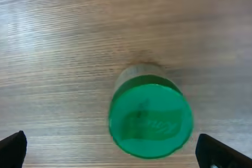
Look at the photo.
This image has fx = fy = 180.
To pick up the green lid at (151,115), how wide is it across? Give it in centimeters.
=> About 6.5 centimeters.
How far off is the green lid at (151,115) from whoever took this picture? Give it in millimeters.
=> Close to 138 millimeters.
